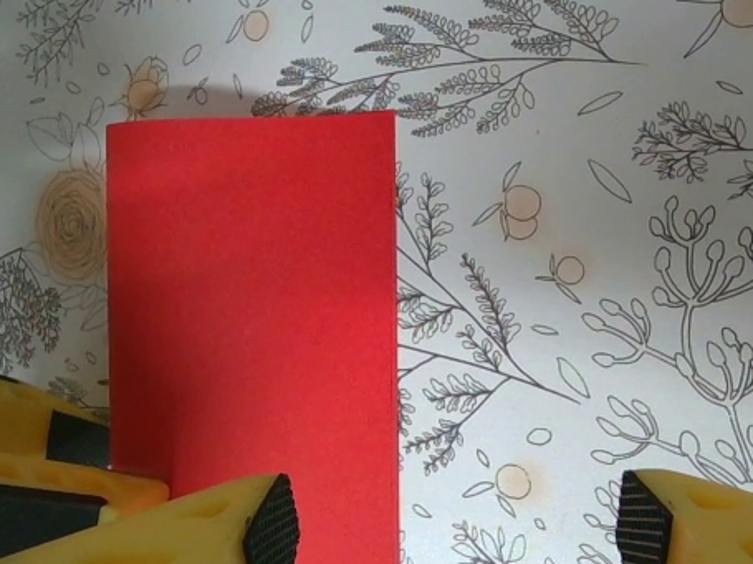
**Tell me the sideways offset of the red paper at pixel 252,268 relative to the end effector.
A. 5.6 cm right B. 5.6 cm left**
B

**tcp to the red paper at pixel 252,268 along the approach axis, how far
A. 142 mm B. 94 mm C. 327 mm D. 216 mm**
B

